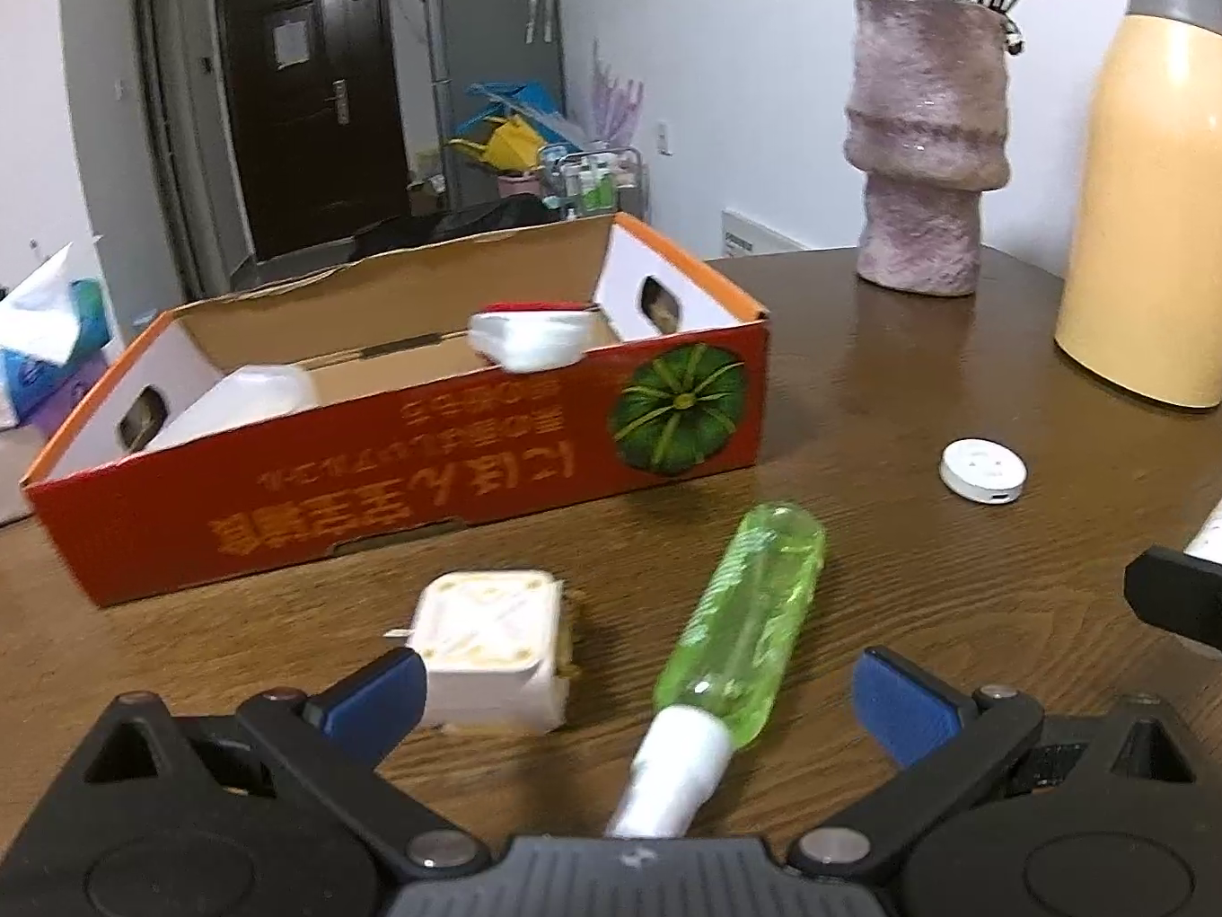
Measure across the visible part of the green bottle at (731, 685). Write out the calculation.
True span: about 3.1 cm
Edge pixels: (671, 655), (772, 705)
Span in pixels = sqrt((772 - 671)^2 + (705 - 655)^2) = 113 px
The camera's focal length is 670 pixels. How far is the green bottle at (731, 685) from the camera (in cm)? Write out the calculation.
Distance from the camera = focal length * true span / span in pixels = 670 * 3.1 / 113 = 18.4 cm
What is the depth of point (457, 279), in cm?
42.2
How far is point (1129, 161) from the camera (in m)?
0.286
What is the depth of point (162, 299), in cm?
241.8
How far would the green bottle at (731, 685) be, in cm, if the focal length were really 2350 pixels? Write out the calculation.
Distance from the camera = focal length * true span / span in pixels = 2350 * 3.1 / 113 = 64.5 cm
